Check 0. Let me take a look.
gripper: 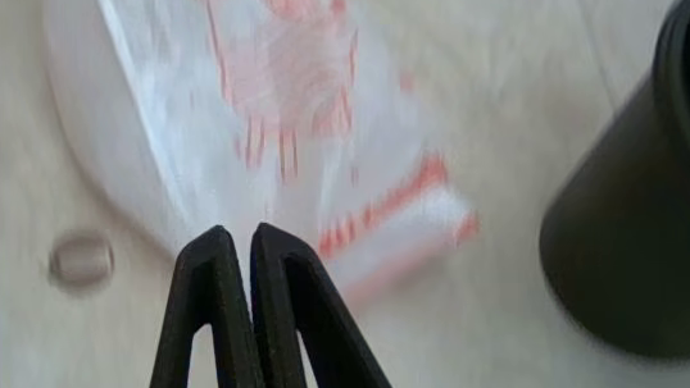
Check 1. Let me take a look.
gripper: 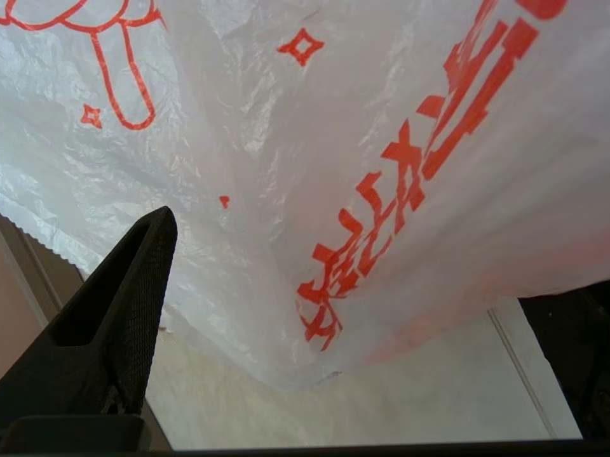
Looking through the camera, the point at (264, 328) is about 16.7 cm away.
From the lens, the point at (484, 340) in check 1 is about 19.6 cm away.
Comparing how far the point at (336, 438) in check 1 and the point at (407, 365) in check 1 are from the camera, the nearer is the point at (407, 365) in check 1.
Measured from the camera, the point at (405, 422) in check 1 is 23.0 cm away.
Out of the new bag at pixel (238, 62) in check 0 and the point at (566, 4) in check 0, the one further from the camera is the point at (566, 4) in check 0.
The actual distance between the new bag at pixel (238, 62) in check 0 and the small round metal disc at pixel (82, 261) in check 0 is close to 22.6 cm.
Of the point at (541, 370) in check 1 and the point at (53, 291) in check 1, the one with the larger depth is the point at (53, 291) in check 1.
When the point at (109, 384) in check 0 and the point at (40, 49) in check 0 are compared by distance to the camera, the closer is the point at (109, 384) in check 0.
